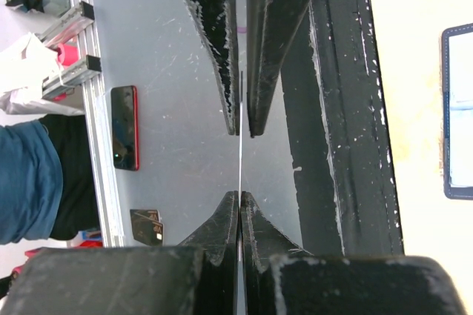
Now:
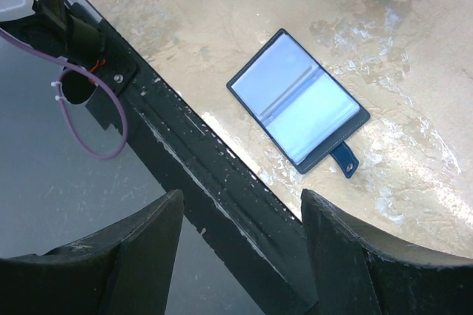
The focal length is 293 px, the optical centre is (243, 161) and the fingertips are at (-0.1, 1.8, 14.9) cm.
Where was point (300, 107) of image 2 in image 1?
out of view
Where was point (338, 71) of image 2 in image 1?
out of view
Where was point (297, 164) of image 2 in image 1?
[452, 185]
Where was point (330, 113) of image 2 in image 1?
out of view
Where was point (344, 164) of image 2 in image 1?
out of view
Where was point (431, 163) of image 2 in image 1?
out of view
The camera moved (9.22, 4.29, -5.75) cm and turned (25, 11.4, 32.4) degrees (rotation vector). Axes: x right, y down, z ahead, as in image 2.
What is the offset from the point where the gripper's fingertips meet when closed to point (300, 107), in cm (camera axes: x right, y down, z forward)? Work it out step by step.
Match in image 1: out of view, so can't triangulate
Depth by eye ≈ 34.5 cm
Right of the camera = (x - centre x) · depth / focal length = (300 - 243) · 34.5 / 293 = 6.7 cm
Down from the camera = (y - centre y) · depth / focal length = (107 - 161) · 34.5 / 293 = -6.4 cm
Offset = (right, down, depth) - fingertips = (6.7, -6.4, 34.5) - (-0.1, 1.8, 14.9) = (6.8, -8.2, 19.6) cm
Would the fingertips close on that exact spot? no
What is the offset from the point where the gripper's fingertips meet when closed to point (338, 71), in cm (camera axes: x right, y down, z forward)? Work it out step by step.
Match in image 1: out of view, so can't triangulate
Depth by eye ≈ 34.2 cm
Right of the camera = (x - centre x) · depth / focal length = (338 - 243) · 34.2 / 293 = 11.1 cm
Down from the camera = (y - centre y) · depth / focal length = (71 - 161) · 34.2 / 293 = -10.5 cm
Offset = (right, down, depth) - fingertips = (11.1, -10.5, 34.2) - (-0.1, 1.8, 14.9) = (11.2, -12.3, 19.3) cm
Would the fingertips close on that exact spot? no
